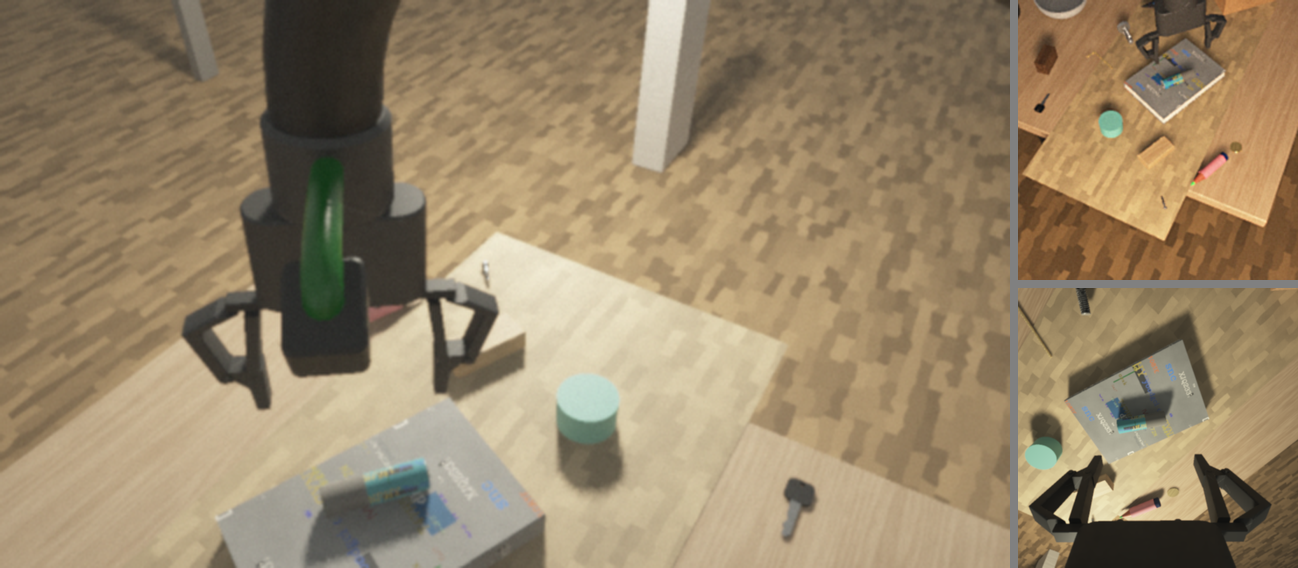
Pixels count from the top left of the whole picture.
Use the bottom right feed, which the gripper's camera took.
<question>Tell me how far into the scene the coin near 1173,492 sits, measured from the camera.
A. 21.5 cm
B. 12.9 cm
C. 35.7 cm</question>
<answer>C.</answer>
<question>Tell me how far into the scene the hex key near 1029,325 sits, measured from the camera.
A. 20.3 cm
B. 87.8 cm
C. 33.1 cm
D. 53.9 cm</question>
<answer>A.</answer>
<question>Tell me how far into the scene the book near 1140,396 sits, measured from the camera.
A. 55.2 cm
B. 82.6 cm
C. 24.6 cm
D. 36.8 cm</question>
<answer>C.</answer>
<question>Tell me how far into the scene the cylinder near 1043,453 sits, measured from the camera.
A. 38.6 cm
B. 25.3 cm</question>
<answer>B.</answer>
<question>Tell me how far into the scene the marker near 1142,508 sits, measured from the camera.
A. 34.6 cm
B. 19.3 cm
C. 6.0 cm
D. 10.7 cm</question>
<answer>A.</answer>
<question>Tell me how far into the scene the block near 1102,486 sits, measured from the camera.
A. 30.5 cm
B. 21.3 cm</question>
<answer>A.</answer>
